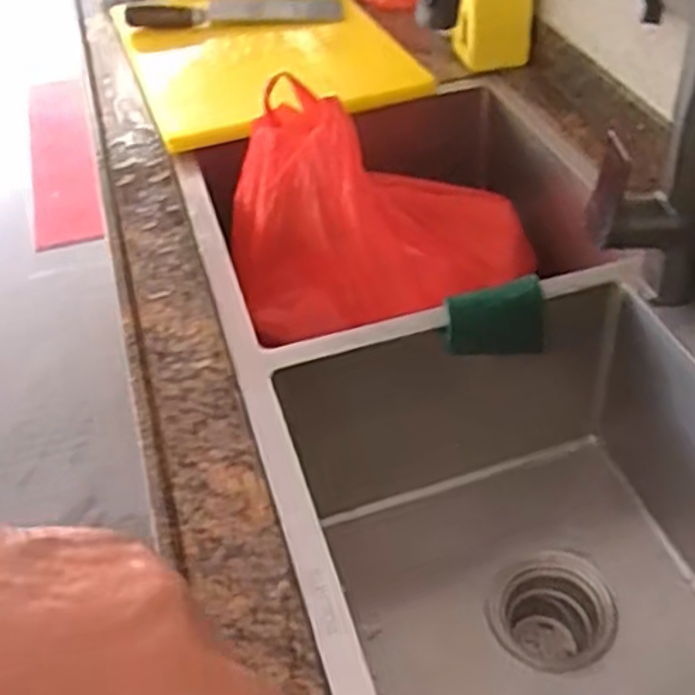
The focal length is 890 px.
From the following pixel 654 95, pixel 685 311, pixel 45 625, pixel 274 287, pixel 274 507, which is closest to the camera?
pixel 45 625

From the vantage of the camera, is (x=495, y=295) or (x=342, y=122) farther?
(x=342, y=122)

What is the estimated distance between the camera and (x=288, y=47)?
1.525 m

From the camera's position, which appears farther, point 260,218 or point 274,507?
point 260,218

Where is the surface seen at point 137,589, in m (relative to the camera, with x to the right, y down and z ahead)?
(-0.067, 0.077, 0.301)

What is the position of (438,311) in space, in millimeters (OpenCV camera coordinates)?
(83, -33, 799)

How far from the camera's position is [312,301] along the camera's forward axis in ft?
3.291

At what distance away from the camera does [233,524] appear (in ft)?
2.079

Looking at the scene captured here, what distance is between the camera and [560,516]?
0.885m

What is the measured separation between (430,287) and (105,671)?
2.644ft

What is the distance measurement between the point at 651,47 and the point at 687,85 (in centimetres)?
42.6

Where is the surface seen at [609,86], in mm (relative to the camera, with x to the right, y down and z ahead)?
(343, -341, 1117)

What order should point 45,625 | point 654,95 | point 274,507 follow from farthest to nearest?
point 654,95 > point 274,507 > point 45,625

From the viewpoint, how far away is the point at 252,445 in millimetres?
692

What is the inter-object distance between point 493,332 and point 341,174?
0.299m

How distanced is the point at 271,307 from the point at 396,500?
246 mm

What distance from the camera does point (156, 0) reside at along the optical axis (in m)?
1.606

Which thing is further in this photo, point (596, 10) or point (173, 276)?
point (596, 10)

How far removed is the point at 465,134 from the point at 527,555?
0.715m

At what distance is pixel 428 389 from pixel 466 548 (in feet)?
0.539

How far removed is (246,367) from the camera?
75.3 cm

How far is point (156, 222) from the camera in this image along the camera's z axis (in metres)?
0.973

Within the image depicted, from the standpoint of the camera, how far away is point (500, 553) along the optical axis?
2.874 feet
